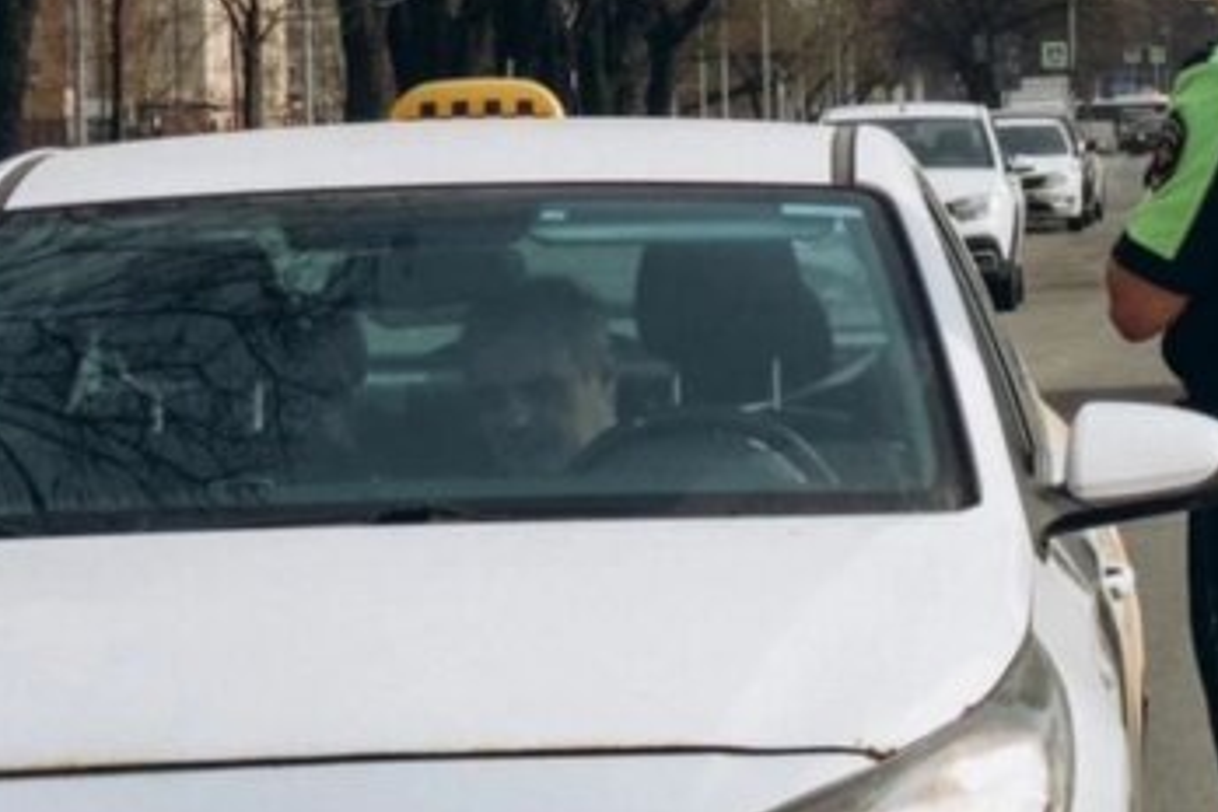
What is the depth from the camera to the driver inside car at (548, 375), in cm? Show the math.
Edge pixels: (538, 277), (538, 475)
True span parallel to the image plane ~ 26.1 cm
Span in pixels = 475 - 277 = 198 px
Focal length ~ 4990 px
Depth = focal length * true span / span in pixels = 4990 * 26.1 / 198 = 657.8 cm
